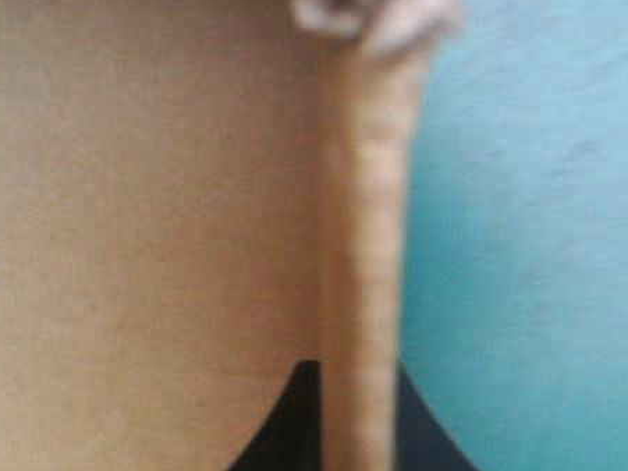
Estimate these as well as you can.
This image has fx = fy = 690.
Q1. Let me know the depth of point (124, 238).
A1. 15.2 centimetres.

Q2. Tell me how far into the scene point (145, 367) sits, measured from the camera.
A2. 15.9 centimetres.

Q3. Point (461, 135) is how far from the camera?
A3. 18.3 centimetres.

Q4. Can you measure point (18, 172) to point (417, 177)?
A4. 9.8 centimetres.

